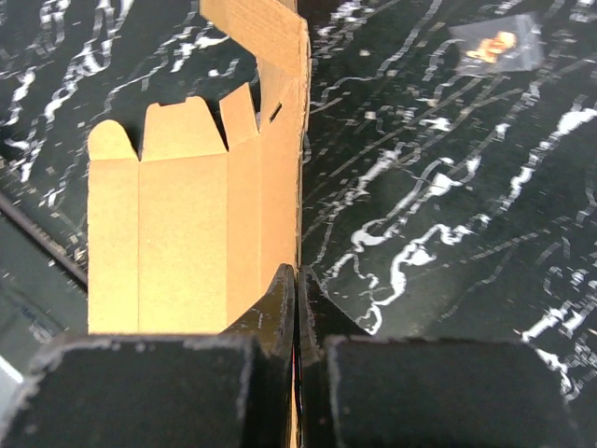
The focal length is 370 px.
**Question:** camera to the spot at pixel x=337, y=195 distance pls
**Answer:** Approx. 30.9 centimetres.

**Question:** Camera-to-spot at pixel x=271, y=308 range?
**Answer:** Approx. 9.8 centimetres.

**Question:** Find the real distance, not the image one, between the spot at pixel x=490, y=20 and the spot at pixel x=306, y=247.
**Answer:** Approx. 22.8 centimetres.

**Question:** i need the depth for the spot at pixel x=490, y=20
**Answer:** Approx. 27.5 centimetres.

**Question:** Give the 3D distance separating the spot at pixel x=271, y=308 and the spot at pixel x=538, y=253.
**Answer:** Approx. 28.1 centimetres.

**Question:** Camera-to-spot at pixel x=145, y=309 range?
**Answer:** Approx. 32.0 centimetres.

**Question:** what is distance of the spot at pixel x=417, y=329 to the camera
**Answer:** Approx. 31.7 centimetres.

